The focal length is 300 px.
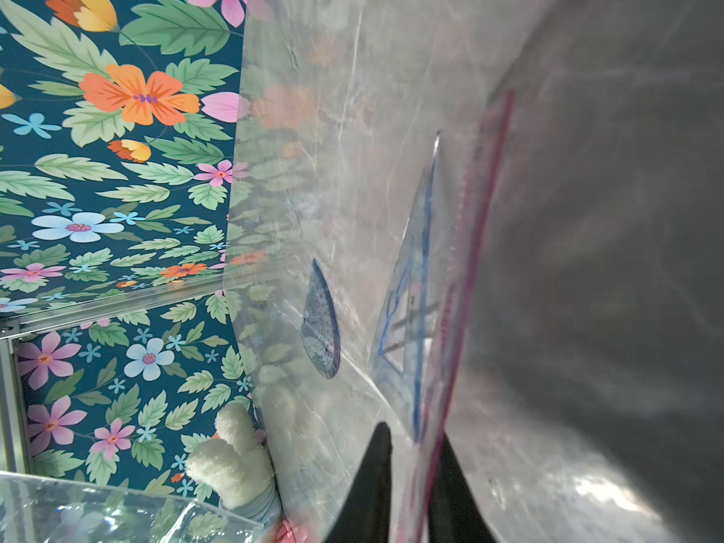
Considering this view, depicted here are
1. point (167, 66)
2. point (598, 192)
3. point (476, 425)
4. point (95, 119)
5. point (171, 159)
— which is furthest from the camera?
point (171, 159)

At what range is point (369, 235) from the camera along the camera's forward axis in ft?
0.479

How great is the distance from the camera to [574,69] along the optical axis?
0.058 m

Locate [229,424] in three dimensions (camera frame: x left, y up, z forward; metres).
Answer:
(0.268, -0.294, 0.672)

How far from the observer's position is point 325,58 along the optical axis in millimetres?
148

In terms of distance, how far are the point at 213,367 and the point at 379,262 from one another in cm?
81.8

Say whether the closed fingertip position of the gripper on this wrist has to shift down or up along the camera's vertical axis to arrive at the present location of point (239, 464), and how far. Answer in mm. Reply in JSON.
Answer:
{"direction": "down", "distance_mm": 301}

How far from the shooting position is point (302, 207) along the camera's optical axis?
21.4cm

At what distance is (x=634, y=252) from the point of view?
0.183 ft

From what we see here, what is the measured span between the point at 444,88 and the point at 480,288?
0.059 meters

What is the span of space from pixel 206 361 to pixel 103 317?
0.756 ft

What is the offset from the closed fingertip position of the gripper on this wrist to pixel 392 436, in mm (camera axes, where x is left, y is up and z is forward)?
(-5, -35, 71)

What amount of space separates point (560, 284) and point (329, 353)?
179 mm

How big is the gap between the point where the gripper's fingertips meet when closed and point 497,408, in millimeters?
33

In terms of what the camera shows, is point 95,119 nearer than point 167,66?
No

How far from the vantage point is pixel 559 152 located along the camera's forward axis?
0.064 metres

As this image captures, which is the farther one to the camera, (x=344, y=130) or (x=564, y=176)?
(x=344, y=130)

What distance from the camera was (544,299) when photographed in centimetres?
7.5

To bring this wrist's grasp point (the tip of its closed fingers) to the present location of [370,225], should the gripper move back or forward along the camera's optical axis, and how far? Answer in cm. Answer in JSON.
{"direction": "forward", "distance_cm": 4.8}

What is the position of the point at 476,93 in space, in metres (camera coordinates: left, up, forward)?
(-0.032, 0.046, 0.080)

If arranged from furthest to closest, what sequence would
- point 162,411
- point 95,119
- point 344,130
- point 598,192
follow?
point 162,411 > point 95,119 > point 344,130 > point 598,192

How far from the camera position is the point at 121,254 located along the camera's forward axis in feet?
1.914

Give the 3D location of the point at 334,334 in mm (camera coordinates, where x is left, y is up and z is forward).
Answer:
(17, -39, 209)

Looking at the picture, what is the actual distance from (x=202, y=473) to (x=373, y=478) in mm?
662

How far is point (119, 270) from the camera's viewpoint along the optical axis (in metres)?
0.642

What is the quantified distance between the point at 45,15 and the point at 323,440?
358 millimetres

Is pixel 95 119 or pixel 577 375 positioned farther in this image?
pixel 95 119
